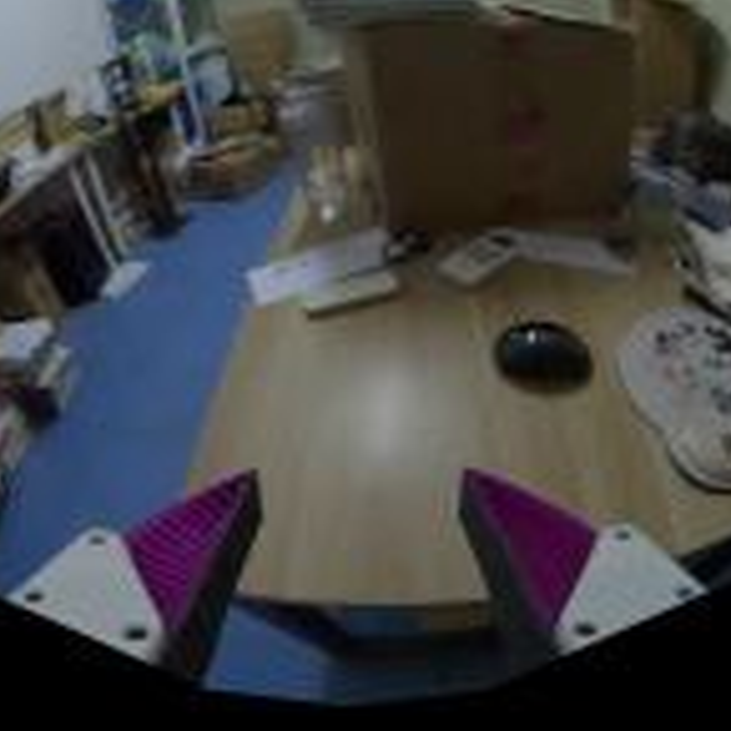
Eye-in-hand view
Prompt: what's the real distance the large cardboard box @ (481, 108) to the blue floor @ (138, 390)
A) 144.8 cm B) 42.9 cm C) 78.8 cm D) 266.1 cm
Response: A) 144.8 cm

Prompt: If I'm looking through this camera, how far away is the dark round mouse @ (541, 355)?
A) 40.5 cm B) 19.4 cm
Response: A) 40.5 cm

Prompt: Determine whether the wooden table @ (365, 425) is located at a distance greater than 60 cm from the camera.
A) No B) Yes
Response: A) No

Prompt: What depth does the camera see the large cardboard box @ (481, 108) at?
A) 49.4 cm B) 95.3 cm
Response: A) 49.4 cm

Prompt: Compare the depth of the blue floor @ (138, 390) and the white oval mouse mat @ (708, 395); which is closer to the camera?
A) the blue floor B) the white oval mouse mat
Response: B) the white oval mouse mat

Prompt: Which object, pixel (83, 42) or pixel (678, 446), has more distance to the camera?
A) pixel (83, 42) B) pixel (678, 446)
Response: A) pixel (83, 42)

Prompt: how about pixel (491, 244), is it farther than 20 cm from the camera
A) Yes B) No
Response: A) Yes

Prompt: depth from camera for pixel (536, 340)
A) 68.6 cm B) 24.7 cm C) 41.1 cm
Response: C) 41.1 cm

